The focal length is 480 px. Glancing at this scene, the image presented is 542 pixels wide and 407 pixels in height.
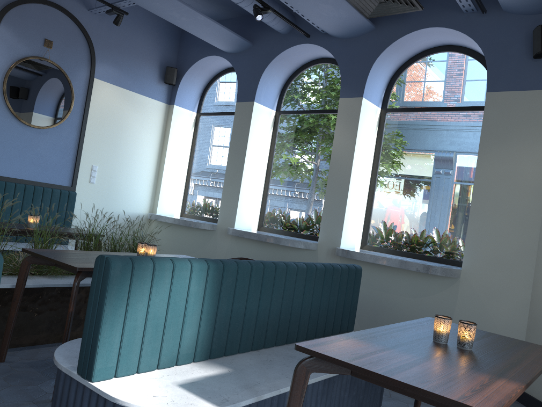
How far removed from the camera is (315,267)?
311 cm

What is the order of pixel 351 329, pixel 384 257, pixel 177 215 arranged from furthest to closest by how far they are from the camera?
pixel 177 215 > pixel 384 257 > pixel 351 329

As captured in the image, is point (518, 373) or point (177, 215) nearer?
point (518, 373)

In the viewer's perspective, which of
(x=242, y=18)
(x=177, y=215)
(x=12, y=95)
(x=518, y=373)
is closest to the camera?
(x=518, y=373)

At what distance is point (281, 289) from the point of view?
2809mm

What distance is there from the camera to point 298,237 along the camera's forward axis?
6158 mm

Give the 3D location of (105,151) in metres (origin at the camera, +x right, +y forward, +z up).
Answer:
(-2.28, 6.56, 0.72)

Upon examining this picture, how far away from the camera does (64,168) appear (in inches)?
241

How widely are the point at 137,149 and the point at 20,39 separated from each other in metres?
2.04

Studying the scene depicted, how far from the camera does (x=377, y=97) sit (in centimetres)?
554

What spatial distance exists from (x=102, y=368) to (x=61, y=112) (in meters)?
4.90

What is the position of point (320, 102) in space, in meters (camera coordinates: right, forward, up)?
(0.65, 6.22, 1.32)

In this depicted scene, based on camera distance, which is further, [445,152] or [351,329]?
[445,152]

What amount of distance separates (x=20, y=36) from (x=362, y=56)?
156 inches

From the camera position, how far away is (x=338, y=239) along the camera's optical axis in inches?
207

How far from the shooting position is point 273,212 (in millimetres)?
6479

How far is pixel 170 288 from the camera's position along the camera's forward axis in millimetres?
2152

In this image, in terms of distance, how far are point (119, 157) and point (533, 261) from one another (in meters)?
5.26

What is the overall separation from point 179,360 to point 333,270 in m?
1.38

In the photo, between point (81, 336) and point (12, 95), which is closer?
point (81, 336)

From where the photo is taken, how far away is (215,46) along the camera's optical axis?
651cm

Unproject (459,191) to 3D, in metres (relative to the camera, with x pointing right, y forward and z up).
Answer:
(1.98, 5.01, 0.13)

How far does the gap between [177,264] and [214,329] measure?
452 millimetres
